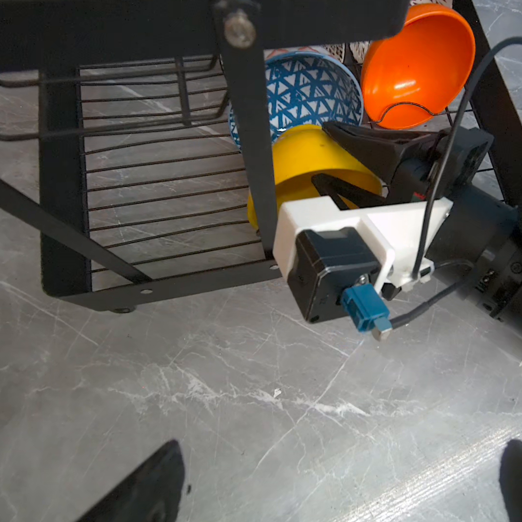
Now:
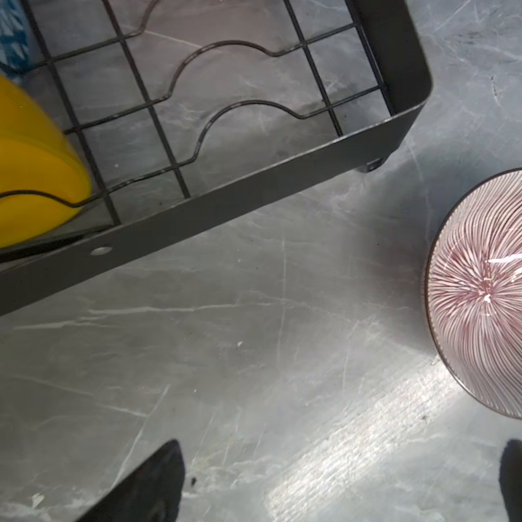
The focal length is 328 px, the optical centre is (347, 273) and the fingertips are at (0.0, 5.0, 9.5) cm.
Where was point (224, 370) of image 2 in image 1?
[396, 339]
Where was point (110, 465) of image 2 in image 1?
[322, 381]
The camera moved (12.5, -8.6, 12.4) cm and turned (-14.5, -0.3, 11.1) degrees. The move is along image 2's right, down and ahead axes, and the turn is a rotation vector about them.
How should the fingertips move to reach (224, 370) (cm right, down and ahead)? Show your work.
In image 1: (396, 339)
Lens distortion: small
With the camera's turn undone = (396, 339) rotated by (14.5, 0.3, -11.1) degrees = (401, 245)
Shift in x = 401 − 224 = 177 px
Pixels from centre = 401 − 347 = 54 px
Depth = (focal length × move right − pixels from centre × move ahead) / shift = (328 × 12.5 − 54 × 12.4) / 177 = (4100 − 669.6) / 177 = 3430.4 / 177 = 19.4 cm
Right of the camera ≈ -7.3 cm
Down from the camera ≈ 5.4 cm
From the fingertips = (right, down, depth) − fingertips = (-7.3, 5.4, 19.4) − (0.0, 5.0, 9.5) = (-7.3, 0.4, 9.9) cm
Between the fingers? no
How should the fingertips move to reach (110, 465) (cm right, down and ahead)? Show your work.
In image 1: (322, 381)
Lens distortion: small
With the camera's turn undone = (322, 381) rotated by (14.5, 0.3, -11.1) degrees = (337, 297)
Shift in x = 337 − 110 = 227 px
Pixels from centre = 337 − 347 = -10 px
Depth = (focal length × move right − pixels from centre × move ahead) / shift = (328 × 12.5 − (-10) × 12.4) / 227 = (4100 − (-124)) / 227 = 4224 / 227 = 18.6 cm
Right of the camera ≈ -13.4 cm
Down from the camera ≈ 10.2 cm
From the fingertips = (right, down, depth) − fingertips = (-13.4, 10.2, 18.6) − (0.0, 5.0, 9.5) = (-13.4, 5.2, 9.1) cm
Between the fingers? no
